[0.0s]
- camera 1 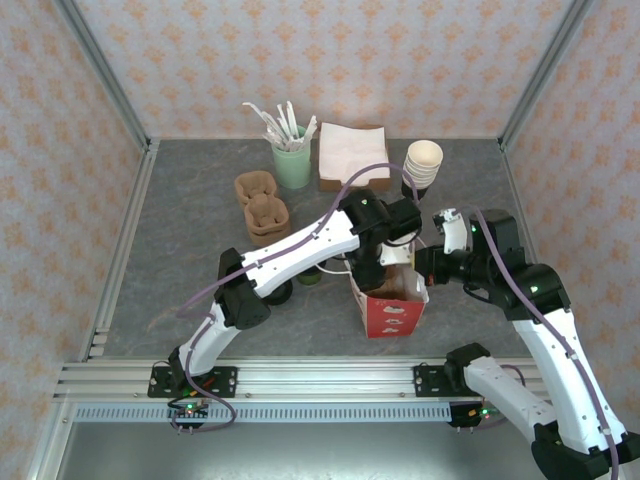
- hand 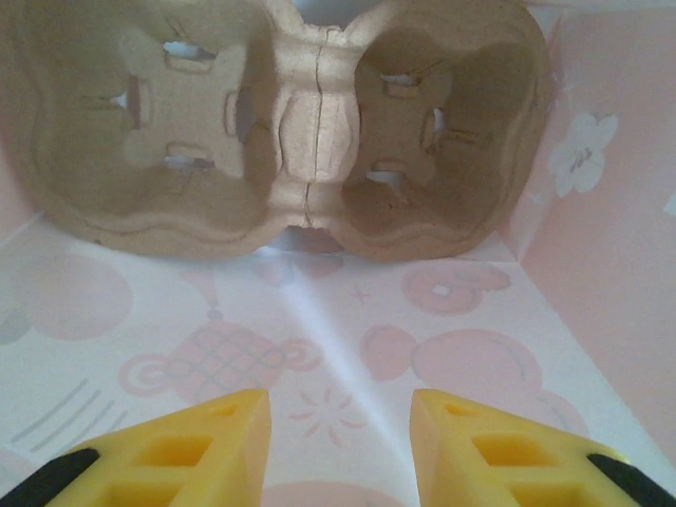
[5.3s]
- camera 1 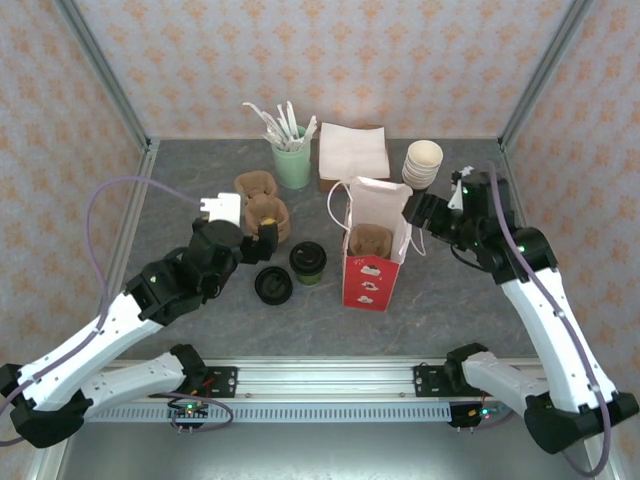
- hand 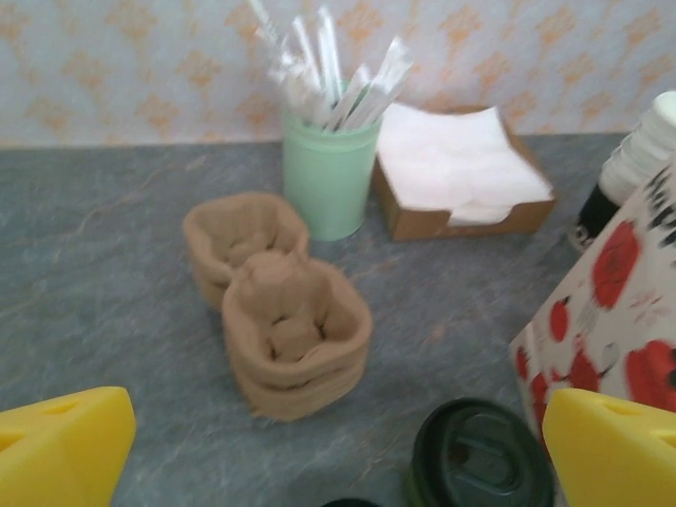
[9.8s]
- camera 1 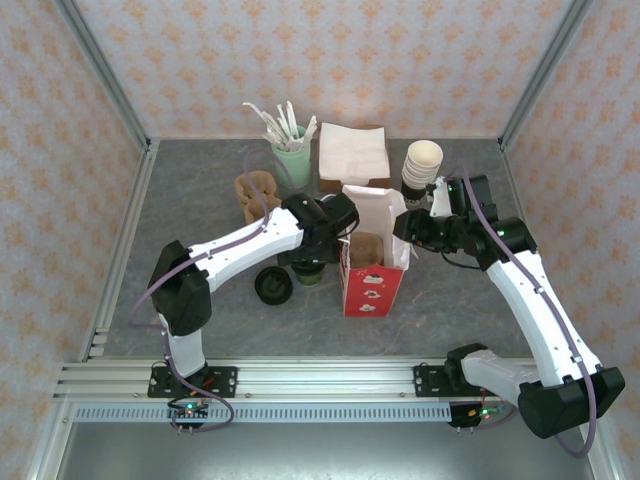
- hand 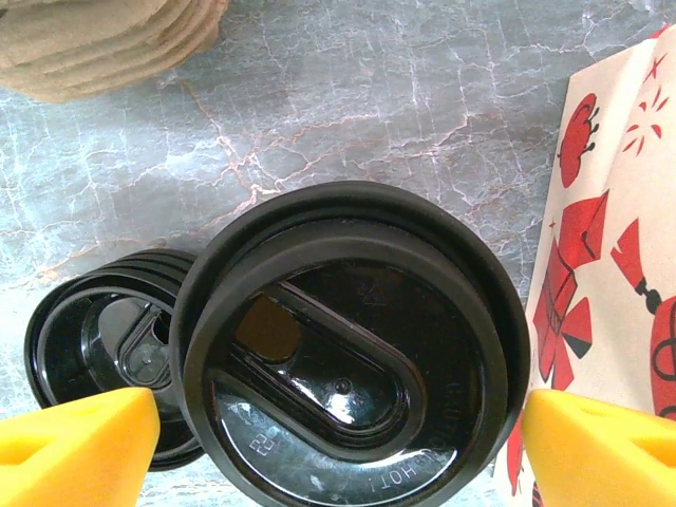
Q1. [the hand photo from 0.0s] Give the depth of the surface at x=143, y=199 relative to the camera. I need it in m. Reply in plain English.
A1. Its depth is about 0.237 m.

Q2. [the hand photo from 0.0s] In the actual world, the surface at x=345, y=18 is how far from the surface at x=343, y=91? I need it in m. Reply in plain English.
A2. Close to 0.034 m.

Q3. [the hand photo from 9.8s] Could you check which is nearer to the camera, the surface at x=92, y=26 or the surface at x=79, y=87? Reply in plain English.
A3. The surface at x=92, y=26.

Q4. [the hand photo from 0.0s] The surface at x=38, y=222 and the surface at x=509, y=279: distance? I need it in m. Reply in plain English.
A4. Roughly 0.284 m in a straight line.

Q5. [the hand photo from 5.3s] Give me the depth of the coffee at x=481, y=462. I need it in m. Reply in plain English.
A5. The camera is 0.256 m from the coffee at x=481, y=462.

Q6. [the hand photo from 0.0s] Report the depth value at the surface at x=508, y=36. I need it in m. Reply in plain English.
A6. Looks like 0.206 m.

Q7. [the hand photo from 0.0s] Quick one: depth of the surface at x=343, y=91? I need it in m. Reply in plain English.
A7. Depth: 0.210 m.

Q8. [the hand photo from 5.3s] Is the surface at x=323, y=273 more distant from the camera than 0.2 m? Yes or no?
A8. yes

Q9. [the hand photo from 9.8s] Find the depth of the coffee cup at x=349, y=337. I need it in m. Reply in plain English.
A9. That's 0.089 m.

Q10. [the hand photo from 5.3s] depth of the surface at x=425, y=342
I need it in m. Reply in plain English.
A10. Close to 0.437 m.

